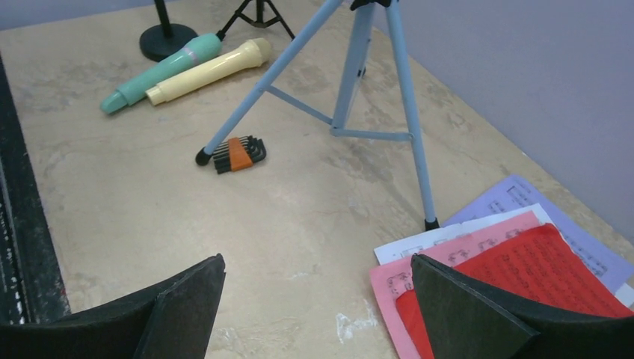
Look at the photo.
**Question:** Which way would you flick the red page seen at (x=531, y=265), right or left from the camera's view, to widen its gap to the leg seen at (x=397, y=37)?
**Answer:** Right.

**Question:** Explaining to a person looking back at the camera: is the red page seen at (x=531, y=265) on their right or left relative to the pink page seen at (x=390, y=276)?
**Answer:** Left.

**Question:** If I slice the image with a vertical cut through the gripper, which piece, right or left, would contain the leg seen at (x=397, y=37)?
**Answer:** Right.

